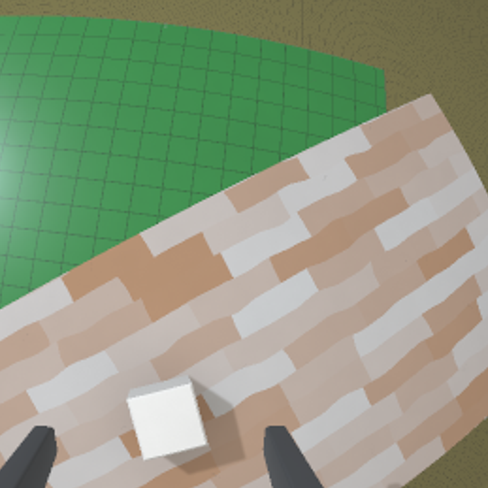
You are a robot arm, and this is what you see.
Question: What horizontal-and-vertical displacement aligns the gripper with the surface at (x=97, y=304), in millimetres?
Answer: left: 48; up: 5

Question: After going 200 mm forward, am I still short of the cube at (x=166, y=417)?
Answer: No

Question: How much more must the gripper move forward for its fingers to be level with the surface at (x=97, y=304), in millimetres? Just the number.
Answer: 154

